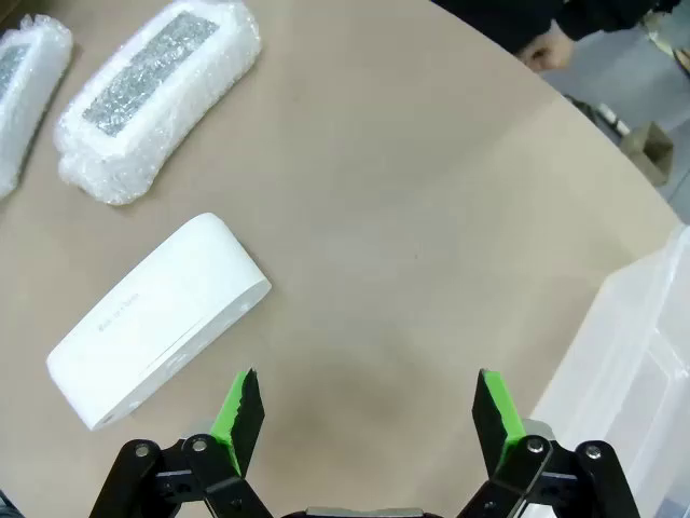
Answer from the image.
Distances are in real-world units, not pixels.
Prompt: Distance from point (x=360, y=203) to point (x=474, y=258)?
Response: 9.0 cm

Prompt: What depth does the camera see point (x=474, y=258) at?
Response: The depth is 27.0 cm.

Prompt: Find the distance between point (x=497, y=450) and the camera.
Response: About 10.2 cm from the camera.

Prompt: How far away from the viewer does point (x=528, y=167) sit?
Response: The camera is 28.7 cm from point (x=528, y=167).

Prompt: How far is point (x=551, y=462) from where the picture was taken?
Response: Approximately 8.7 cm.

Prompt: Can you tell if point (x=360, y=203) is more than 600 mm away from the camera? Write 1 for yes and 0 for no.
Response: 0

